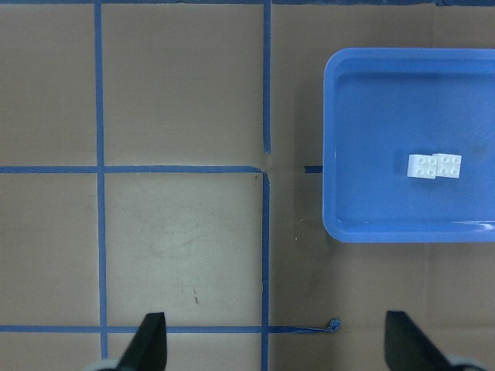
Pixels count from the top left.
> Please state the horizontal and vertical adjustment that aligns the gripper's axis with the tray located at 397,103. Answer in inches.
Aligning the claw with the tray located at 397,103 in the end effector's frame takes 7.8 inches to the right and 5.3 inches up.
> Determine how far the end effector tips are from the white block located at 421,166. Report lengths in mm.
Around 419 millimeters to the white block located at 421,166.
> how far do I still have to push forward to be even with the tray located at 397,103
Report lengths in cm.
About 37.3 centimeters, forward only.
